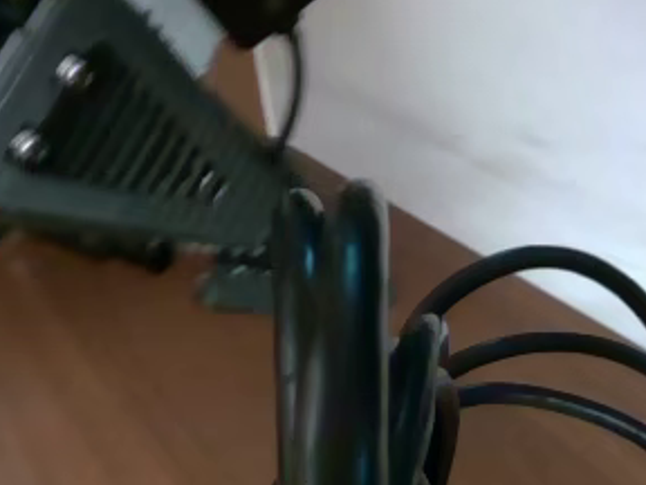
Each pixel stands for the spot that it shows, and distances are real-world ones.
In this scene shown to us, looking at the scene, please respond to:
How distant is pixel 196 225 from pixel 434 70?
0.665m

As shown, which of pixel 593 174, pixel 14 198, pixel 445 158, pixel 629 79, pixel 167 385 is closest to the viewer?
pixel 14 198

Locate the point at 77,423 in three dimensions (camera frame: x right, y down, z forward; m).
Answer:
(-0.231, 0.171, 0.698)

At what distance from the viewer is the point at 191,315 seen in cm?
82.0

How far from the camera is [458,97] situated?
781 mm

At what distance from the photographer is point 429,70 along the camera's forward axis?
802 mm

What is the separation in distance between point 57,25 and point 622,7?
1.706 ft

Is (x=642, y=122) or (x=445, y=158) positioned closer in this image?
(x=642, y=122)

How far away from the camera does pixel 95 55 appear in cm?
18.1

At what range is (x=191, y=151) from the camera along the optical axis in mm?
177

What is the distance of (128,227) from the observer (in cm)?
17.8

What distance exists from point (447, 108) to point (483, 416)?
340mm

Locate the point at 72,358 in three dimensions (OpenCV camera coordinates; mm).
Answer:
(-262, 122, 778)

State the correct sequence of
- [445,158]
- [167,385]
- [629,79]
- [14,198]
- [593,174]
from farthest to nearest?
[445,158] > [167,385] > [593,174] > [629,79] > [14,198]

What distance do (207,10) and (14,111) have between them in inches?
3.28

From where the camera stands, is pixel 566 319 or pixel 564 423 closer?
pixel 564 423

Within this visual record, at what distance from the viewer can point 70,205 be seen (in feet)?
0.584

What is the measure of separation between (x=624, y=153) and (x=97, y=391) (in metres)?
0.547

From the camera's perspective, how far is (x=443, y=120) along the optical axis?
81.6cm

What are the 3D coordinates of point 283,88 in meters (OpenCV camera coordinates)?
(-0.056, -0.229, 1.095)

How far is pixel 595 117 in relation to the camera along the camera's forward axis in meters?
0.639

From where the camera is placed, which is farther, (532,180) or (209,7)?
(532,180)

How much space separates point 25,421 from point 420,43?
0.559 metres
